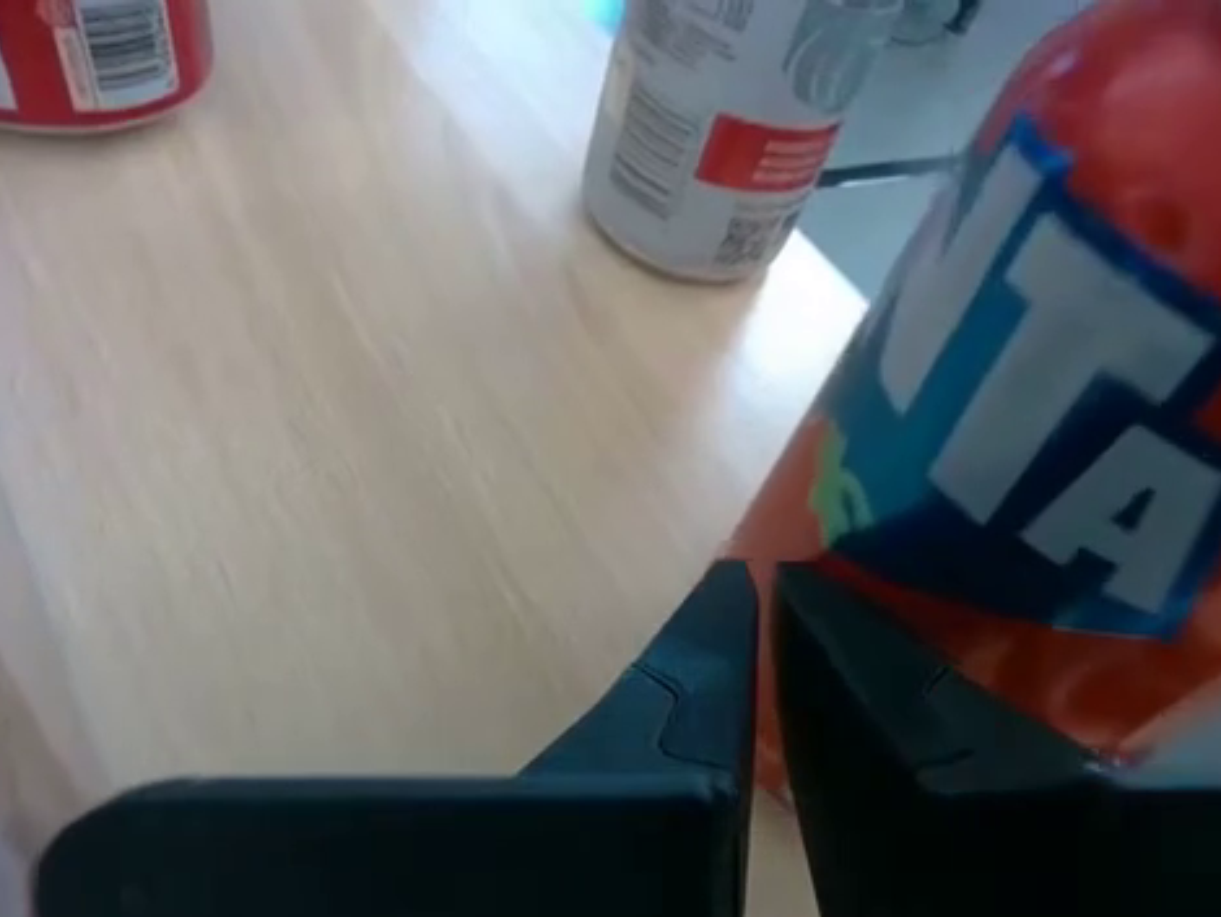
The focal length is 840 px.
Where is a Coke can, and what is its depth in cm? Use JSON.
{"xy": [736, 76], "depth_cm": 17.1}
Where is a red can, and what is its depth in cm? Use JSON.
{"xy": [71, 66], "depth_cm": 16.4}
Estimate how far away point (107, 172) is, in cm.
17.8
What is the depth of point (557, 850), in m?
0.034
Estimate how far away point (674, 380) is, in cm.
19.5
